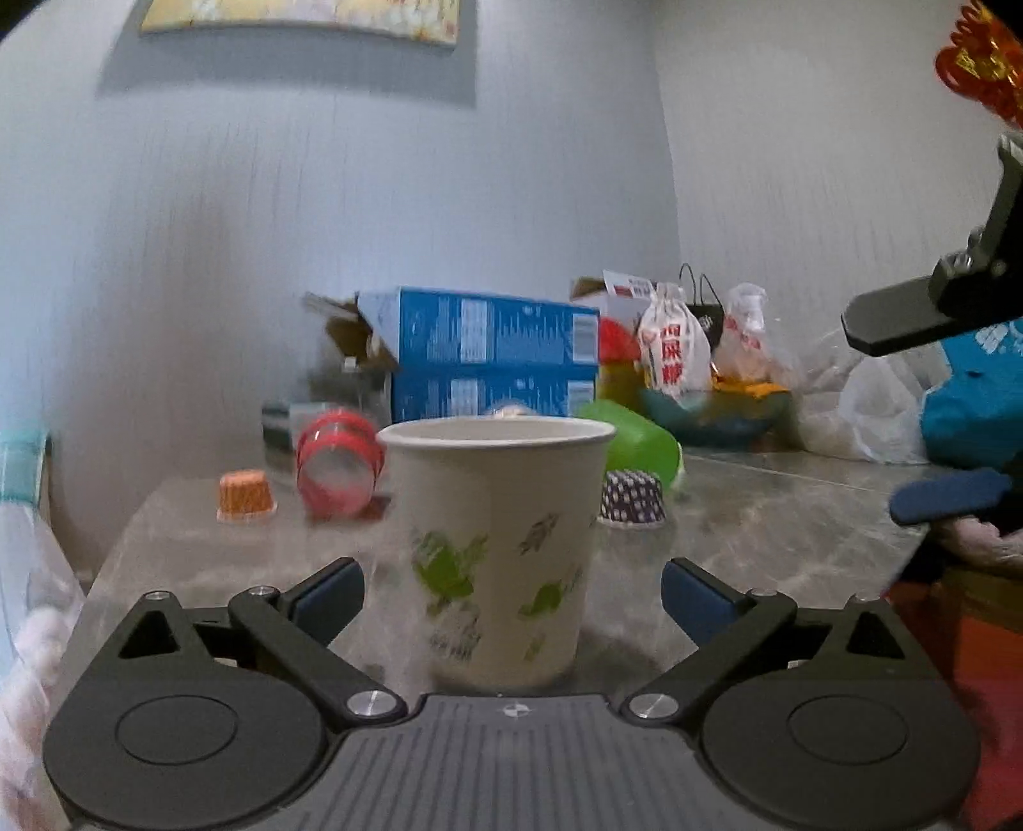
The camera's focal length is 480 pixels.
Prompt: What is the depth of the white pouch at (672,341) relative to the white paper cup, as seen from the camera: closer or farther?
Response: Farther.

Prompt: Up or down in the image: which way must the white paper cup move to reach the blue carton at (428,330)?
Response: Up.

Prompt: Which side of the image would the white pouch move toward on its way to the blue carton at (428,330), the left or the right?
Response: Left.

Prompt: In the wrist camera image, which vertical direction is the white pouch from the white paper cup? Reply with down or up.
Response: Up.

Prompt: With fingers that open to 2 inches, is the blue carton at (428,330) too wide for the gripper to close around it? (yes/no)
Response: Yes.

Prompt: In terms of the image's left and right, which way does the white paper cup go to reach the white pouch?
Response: Right.

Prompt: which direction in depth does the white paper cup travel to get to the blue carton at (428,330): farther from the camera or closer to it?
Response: Farther.

